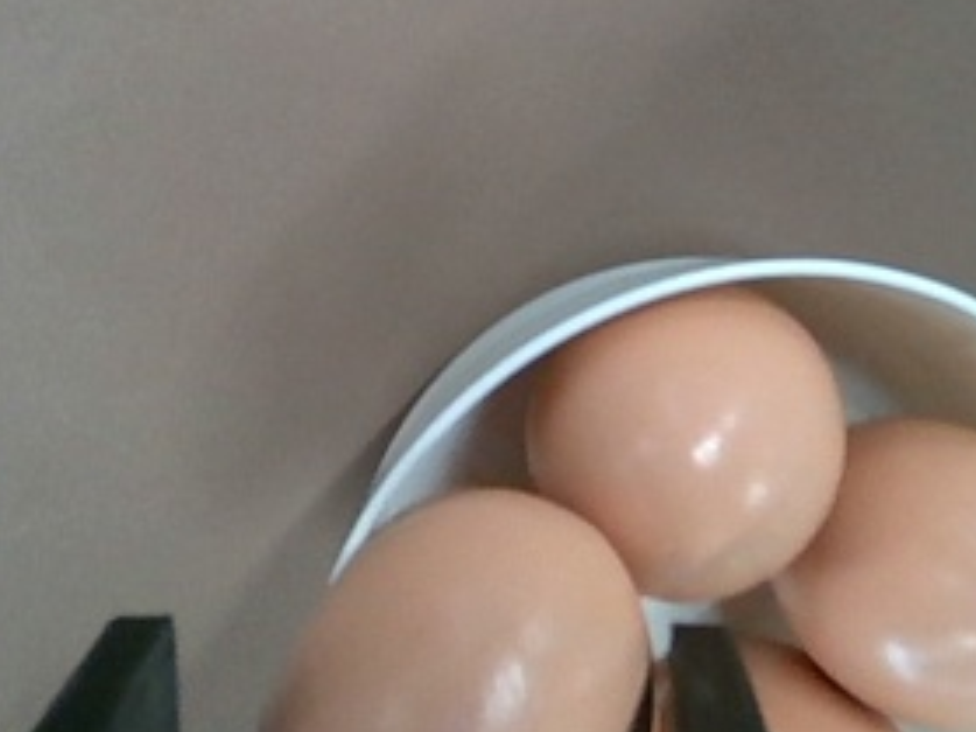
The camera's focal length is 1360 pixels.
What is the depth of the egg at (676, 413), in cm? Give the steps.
Real span ≈ 3.8 cm
Opposite edges: (594, 330), (804, 541)
Apparent span = √((804 - 594)² + (541 - 330)²) = 298 px
Depth = focal length × real span / apparent span = 1360 × 3.8 / 298 = 17.3 cm
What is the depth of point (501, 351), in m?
0.184
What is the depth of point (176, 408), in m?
0.201
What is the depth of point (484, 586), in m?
0.144
